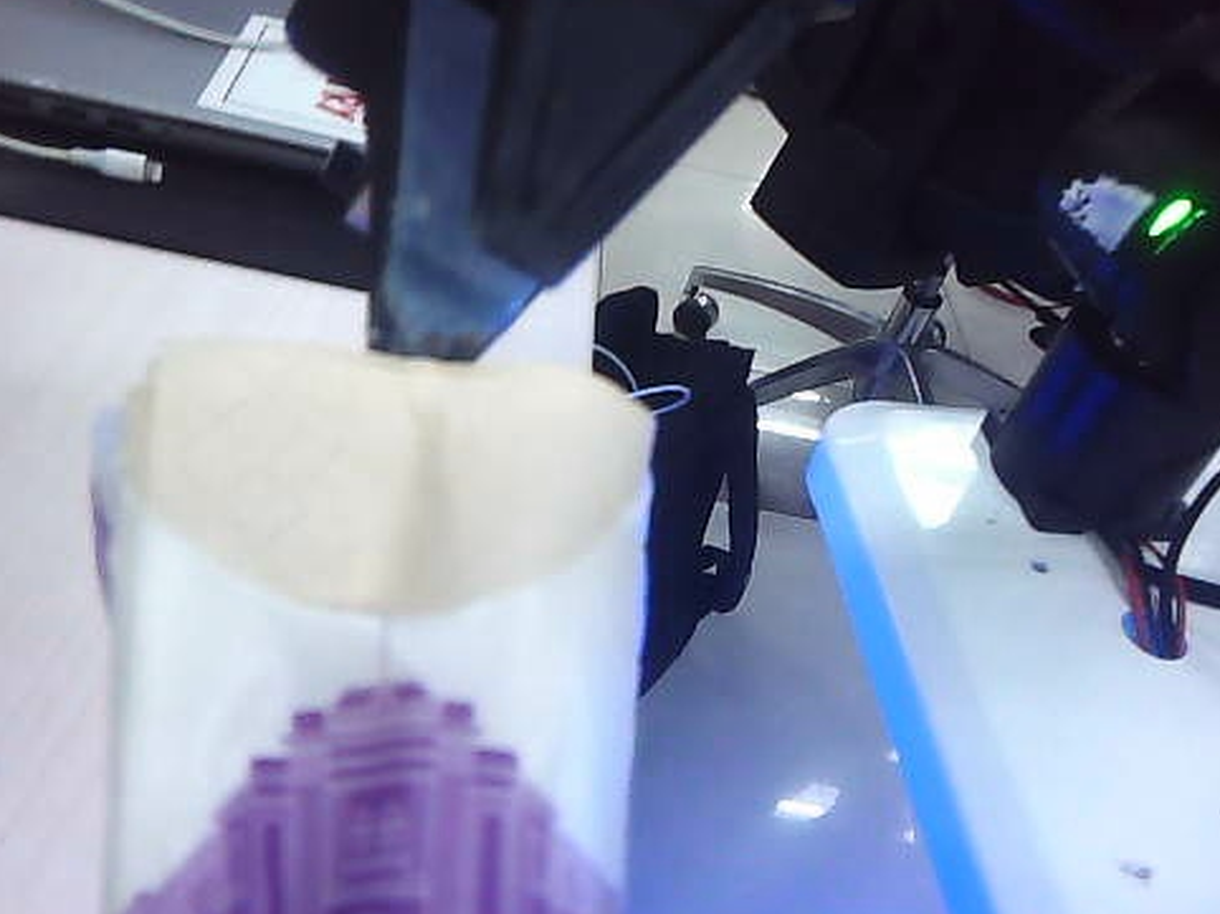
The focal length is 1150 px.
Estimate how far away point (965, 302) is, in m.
1.592
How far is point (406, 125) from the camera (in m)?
0.138
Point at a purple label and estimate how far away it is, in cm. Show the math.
Position in the image: (388, 897)
Endpoints: (178, 872), (596, 872)
Span in the image = 596 - 178 = 418 px
Actual span: about 2.9 cm
Depth = focal length * actual span / span in the image = 1150 * 2.9 / 418 = 8.0 cm
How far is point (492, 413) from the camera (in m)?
0.097
